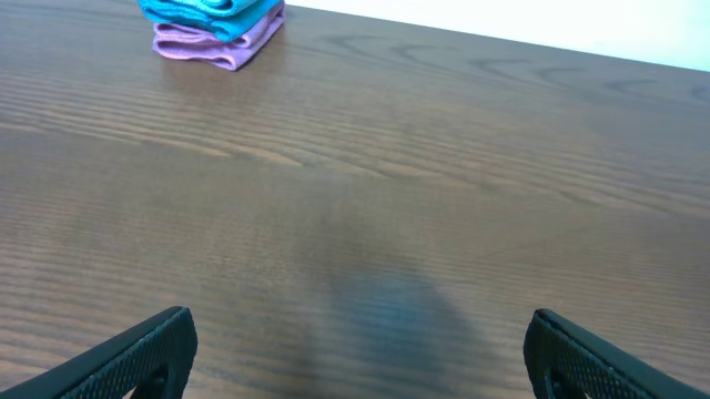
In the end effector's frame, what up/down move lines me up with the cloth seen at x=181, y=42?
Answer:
Move the gripper 5.6 cm up.
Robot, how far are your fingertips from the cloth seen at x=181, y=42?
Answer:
40.1 cm, roughly.
